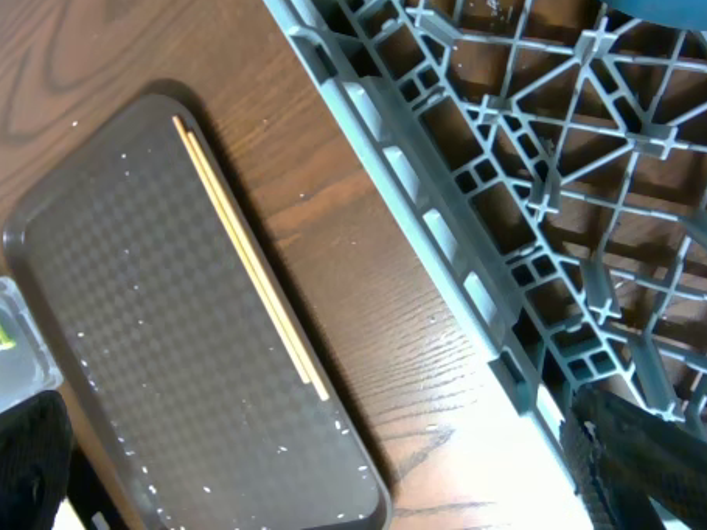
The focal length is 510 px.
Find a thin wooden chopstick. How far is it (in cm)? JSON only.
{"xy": [218, 198], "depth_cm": 40.6}
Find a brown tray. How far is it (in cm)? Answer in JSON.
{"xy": [240, 454], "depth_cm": 46.6}
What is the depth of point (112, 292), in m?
0.49
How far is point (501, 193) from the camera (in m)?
0.31
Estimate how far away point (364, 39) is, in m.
0.32
